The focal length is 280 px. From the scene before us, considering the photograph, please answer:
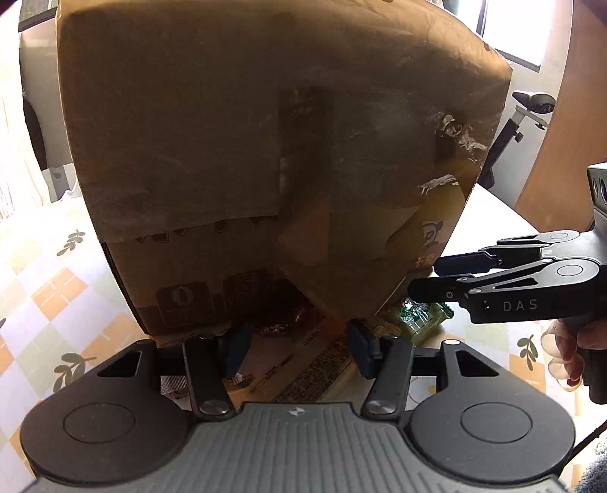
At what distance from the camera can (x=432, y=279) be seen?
18.8cm

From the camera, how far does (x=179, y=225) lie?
13.8 centimetres

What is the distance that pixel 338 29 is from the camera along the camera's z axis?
91mm

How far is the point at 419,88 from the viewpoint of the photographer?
12.8 centimetres

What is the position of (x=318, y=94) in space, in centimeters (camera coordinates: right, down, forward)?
(1.0, -7.5, 11.5)

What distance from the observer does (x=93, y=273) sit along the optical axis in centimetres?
22.6

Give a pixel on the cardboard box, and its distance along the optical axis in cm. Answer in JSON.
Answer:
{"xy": [265, 159], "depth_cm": 13.0}

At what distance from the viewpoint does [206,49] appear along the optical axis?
0.08 meters

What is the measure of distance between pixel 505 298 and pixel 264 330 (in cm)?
15.9

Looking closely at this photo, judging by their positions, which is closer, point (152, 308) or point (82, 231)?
point (152, 308)

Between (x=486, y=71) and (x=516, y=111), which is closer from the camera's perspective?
(x=486, y=71)

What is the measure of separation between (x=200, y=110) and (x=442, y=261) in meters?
0.23

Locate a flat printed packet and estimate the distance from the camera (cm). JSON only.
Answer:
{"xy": [303, 364], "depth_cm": 16.2}

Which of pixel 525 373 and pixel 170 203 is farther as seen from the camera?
pixel 525 373

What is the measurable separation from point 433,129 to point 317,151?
0.273 feet

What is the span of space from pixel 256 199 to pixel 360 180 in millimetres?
59

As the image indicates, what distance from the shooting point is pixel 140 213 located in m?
0.12

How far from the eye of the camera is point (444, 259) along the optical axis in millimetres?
232

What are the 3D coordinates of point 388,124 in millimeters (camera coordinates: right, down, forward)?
(50, -73, 139)
